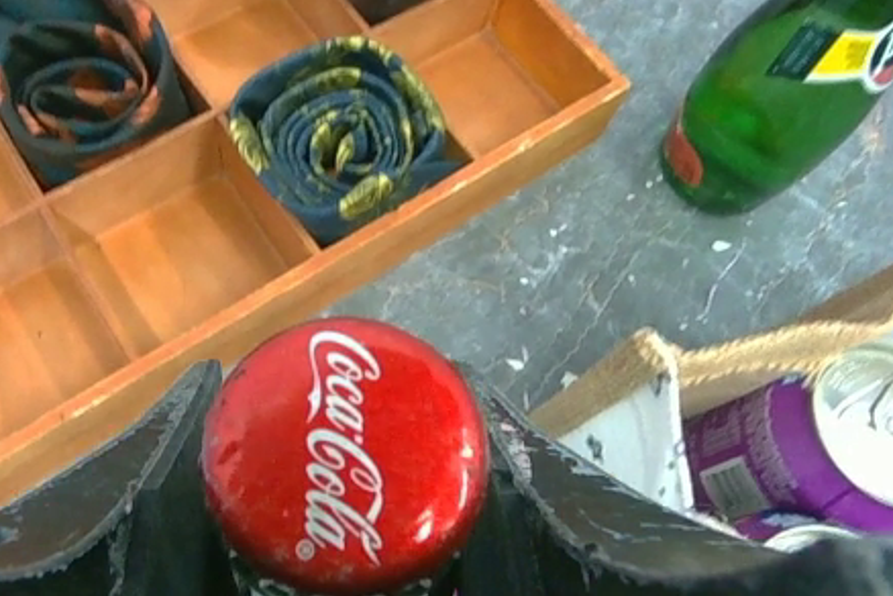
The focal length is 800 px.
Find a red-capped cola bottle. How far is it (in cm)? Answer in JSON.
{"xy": [343, 456], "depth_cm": 9.1}
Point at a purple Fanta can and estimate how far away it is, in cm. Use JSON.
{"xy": [873, 445], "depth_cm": 23.9}
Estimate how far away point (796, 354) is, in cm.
22.2
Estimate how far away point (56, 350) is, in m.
0.348
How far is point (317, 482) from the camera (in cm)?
9.0
